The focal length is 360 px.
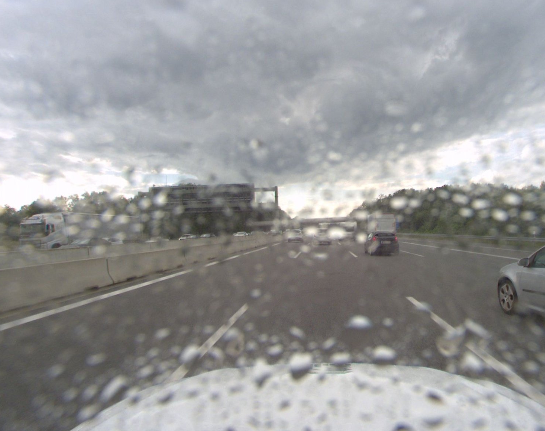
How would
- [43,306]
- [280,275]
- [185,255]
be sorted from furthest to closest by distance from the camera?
[185,255]
[280,275]
[43,306]

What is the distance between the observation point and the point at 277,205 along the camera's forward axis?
69.9 m

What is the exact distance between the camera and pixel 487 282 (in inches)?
371

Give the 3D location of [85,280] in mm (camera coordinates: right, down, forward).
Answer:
(-4915, 1734, 10249)

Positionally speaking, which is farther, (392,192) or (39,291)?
(392,192)

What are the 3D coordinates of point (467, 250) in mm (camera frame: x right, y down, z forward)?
(13479, 2377, 23166)

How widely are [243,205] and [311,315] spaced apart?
64.9 m

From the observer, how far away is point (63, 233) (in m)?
36.4

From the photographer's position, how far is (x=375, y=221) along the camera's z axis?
41377 mm

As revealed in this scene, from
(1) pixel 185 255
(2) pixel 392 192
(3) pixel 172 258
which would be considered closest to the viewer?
(3) pixel 172 258

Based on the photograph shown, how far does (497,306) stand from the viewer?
6389 mm

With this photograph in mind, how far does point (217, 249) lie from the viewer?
73.6ft

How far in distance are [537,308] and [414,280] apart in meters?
5.06

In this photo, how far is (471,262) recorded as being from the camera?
15.2 metres

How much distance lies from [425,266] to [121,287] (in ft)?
35.1

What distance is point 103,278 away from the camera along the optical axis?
36.1ft

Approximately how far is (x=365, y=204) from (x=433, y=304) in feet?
118

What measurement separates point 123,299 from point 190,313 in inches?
101

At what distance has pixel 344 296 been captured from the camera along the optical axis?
7.92m

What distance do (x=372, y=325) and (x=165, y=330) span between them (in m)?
3.23

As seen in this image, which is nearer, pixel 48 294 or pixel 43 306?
pixel 43 306

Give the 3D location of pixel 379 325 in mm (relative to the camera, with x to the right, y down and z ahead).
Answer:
(1719, 1733, 5516)

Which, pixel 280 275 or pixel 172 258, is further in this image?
pixel 172 258
